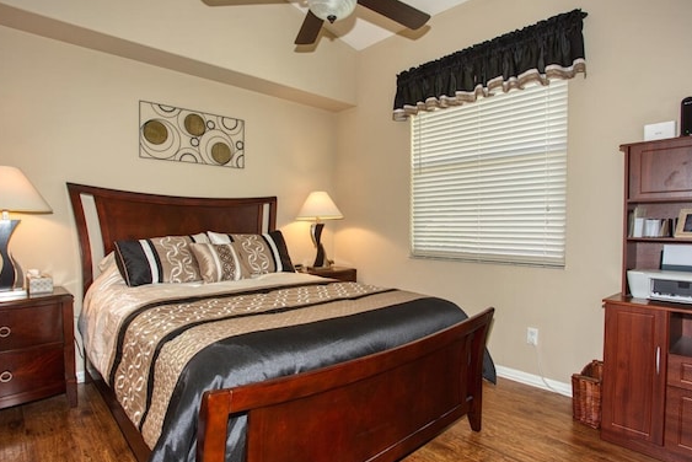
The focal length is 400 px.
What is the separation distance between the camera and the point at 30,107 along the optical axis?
8.87 ft

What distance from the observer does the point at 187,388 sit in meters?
1.28

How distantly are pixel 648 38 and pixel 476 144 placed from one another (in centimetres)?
121

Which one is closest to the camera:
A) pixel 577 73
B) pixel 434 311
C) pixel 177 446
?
pixel 177 446

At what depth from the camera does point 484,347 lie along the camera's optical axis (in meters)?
2.22

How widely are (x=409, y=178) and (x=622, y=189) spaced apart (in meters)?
1.71

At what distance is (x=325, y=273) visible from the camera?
152 inches

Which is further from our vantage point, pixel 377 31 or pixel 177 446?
pixel 377 31

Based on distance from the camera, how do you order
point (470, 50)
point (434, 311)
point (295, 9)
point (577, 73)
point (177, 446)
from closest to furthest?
point (177, 446) → point (434, 311) → point (577, 73) → point (470, 50) → point (295, 9)

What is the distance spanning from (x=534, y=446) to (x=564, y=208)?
157 cm

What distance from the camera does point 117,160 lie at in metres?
3.07

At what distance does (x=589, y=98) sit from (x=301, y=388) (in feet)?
8.68

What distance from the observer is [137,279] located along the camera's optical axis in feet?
8.45

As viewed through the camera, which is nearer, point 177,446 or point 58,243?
point 177,446

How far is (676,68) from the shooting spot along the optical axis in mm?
2355

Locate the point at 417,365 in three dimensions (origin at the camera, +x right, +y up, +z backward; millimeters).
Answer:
(324, -615, -1806)

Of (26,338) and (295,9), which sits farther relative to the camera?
(295,9)

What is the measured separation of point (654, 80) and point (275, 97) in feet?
9.97

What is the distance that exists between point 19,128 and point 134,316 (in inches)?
69.6

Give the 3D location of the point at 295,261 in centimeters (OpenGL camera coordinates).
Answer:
(-54, -32, -422)

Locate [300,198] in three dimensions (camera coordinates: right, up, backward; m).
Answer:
(-0.49, 0.35, -4.27)

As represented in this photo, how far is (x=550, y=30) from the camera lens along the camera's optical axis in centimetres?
275

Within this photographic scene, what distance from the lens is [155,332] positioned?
168 centimetres
